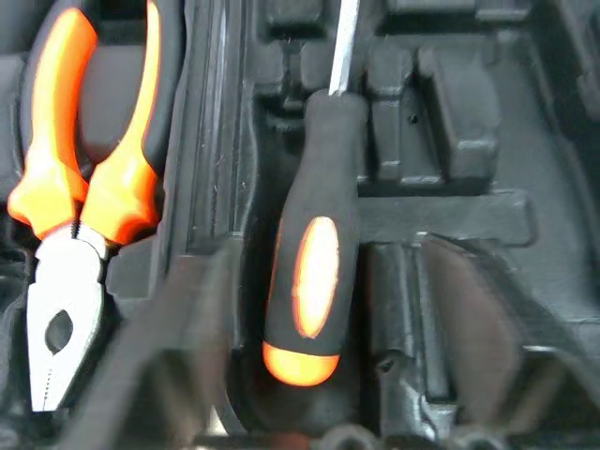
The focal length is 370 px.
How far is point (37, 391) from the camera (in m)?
0.093
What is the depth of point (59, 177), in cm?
10.8
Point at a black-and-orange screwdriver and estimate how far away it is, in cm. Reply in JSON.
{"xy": [317, 236], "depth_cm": 9.6}
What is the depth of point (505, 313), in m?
0.066
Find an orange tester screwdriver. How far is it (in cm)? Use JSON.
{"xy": [51, 192], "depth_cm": 10.6}
